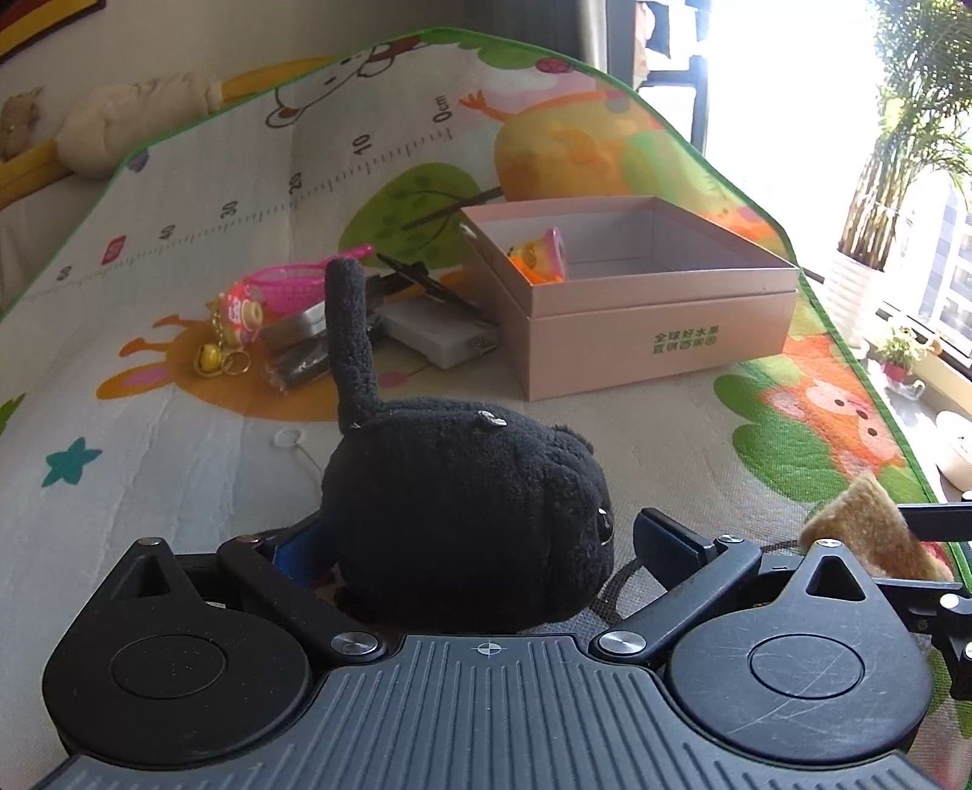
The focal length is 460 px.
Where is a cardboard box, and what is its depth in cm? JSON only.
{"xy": [663, 291], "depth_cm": 22.9}
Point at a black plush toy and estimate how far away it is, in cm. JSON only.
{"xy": [467, 516], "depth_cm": 9.9}
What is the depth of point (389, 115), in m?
0.471
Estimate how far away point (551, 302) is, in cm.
22.0
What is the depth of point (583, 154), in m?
0.431
